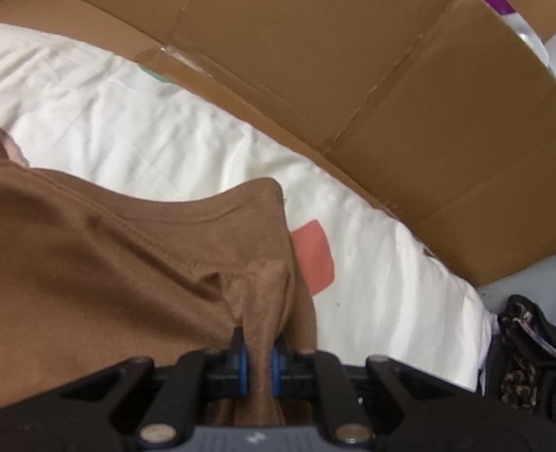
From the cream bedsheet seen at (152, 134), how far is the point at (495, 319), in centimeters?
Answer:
Best guess: 40.6 centimeters.
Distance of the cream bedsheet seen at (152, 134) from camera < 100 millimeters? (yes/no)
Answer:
no
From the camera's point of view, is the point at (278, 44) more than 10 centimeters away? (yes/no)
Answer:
yes
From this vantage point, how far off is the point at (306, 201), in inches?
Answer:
Estimated at 10.5 inches.
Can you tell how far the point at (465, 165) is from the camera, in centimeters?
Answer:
25.1 centimeters from the camera.
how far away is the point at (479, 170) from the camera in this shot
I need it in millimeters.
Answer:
I'd say 245 millimeters.
